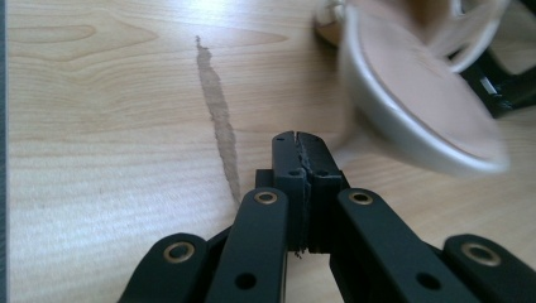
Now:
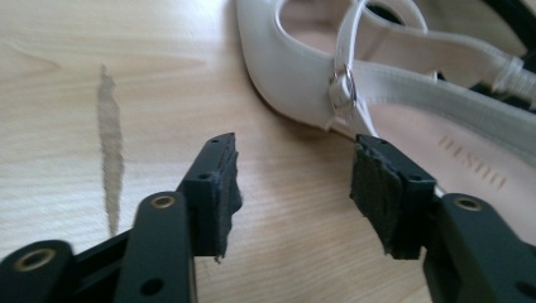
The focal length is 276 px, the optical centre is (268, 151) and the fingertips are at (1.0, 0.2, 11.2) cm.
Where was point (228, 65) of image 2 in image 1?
[308, 41]
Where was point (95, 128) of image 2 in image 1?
[201, 97]
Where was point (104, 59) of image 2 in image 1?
[196, 31]
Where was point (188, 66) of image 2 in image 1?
[273, 41]
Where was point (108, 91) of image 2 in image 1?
[206, 62]
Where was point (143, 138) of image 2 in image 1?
[246, 108]
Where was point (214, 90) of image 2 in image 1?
[300, 65]
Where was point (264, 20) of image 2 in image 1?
out of view
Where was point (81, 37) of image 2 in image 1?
[172, 8]
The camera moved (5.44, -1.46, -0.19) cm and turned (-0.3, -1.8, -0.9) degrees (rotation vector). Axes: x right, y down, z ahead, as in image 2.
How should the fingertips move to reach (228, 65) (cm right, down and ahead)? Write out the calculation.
In image 1: (308, 41)
Lens distortion: small
Corrected for the turn = (308, 41) rotated by (0.3, 1.8, 0.9) degrees = (319, 39)
Shift in x = 319 − 228 = 91 px
Pixels from centre = 319 − 268 = 51 px
Depth = (focal length × move right − pixels from centre × move ahead) ÷ shift = (276 × 5.44 − 51 × (-0.19)) ÷ 91 = (1501.44 − (-9.69)) ÷ 91 = 1511.13 ÷ 91 = 16.6 cm
Right of the camera = (x − centre x) × depth ÷ focal length = (228 − 268) × 16.6 ÷ 276 = -2.4 cm
Down from the camera = (y − centre y) × depth ÷ focal length = (65 − 151) × 16.6 ÷ 276 = -5.2 cm
From the fingertips = (right, down, depth) − fingertips = (-2.4, -5.2, 16.6) − (1.0, 0.2, 11.2) = (-3.4, -5.4, 5.4) cm
Between the fingers? no
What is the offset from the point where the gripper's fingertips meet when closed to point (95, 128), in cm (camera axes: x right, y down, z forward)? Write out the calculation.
In image 1: (201, 97)
Lens distortion: small
Corrected for the turn = (201, 97) rotated by (0.3, 1.8, 0.9) degrees = (211, 95)
Shift in x = 211 − 95 = 116 px
Pixels from centre = 211 − 268 = -57 px
Depth = (focal length × move right − pixels from centre × move ahead) ÷ shift = (276 × 5.44 − (-57) × (-0.19)) ÷ 116 = (1501.44 − 10.83) ÷ 116 = 1490.61 ÷ 116 = 12.9 cm
Right of the camera = (x − centre x) × depth ÷ focal length = (95 − 268) × 12.9 ÷ 276 = -8.1 cm
Down from the camera = (y − centre y) × depth ÷ focal length = (128 − 151) × 12.9 ÷ 276 = -1.1 cm
From the fingertips = (right, down, depth) − fingertips = (-8.1, -1.1, 12.9) − (1.0, 0.2, 11.2) = (-9.1, -1.3, 1.7) cm
Between the fingers? no
